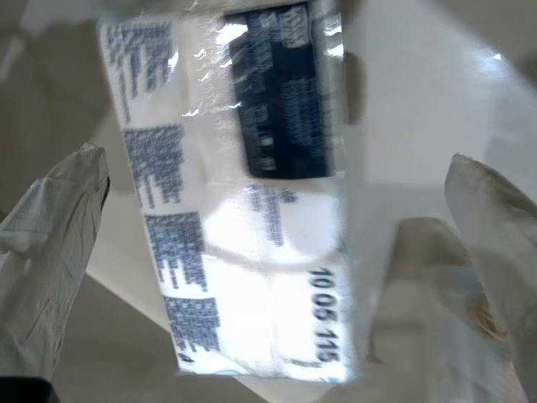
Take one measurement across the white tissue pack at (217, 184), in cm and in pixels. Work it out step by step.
True size ≈ 9.3 cm
Opposite edges: (135, 188), (343, 179)
Apparent size = √((343 − 135)² + (188 − 179)²) = 208 px
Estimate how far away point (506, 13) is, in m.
0.187
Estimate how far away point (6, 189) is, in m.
0.280
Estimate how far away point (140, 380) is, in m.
0.267
